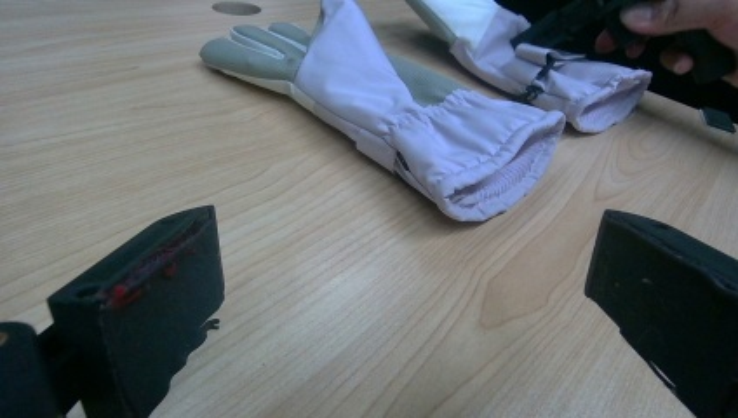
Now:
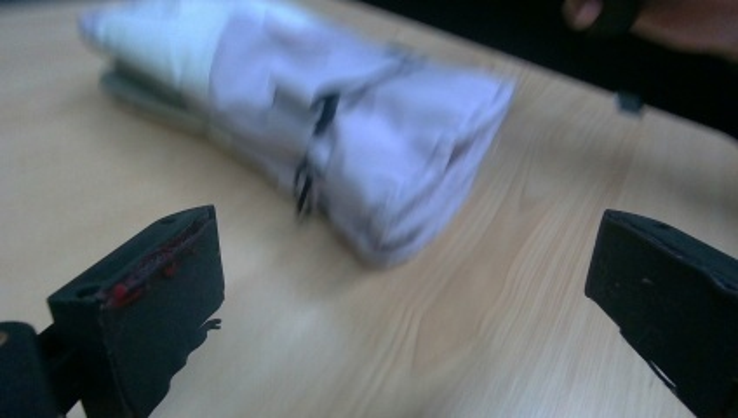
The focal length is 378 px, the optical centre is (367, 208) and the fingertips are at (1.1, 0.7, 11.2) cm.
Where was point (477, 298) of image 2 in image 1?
[548, 271]
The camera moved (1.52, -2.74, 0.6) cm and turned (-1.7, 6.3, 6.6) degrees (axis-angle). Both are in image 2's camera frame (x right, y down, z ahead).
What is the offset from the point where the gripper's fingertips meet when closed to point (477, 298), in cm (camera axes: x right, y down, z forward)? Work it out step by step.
Same point in image 1: (548, 271)
Lens distortion: small
Corrected for the turn = (548, 271) rotated by (1.7, -6.3, -6.6) degrees = (504, 239)
Disparity in y = 239 - 298 = -59 px
Pixels from centre = 239 - 208 = 31 px
Depth = (focal length * move down - pixels from centre * move ahead) / disparity = (378 * (-2.74) - 31 * 0.6) / (-59) = (-1035.72 - 18.6) / (-59) = -1054.32 / (-59) = 17.9 cm
Right of the camera = (x - centre x) * depth / focal length = (477 - 367) * 17.9 / 378 = 5.2 cm
Down from the camera = (y - centre y) * depth / focal length = (298 - 208) * 17.9 / 378 = 4.3 cm
Offset = (right, down, depth) - fingertips = (5.2, 4.3, 17.9) - (1.1, 0.7, 11.2) = (4.1, 3.6, 6.7) cm
Would closing now pinch that exact spot? no
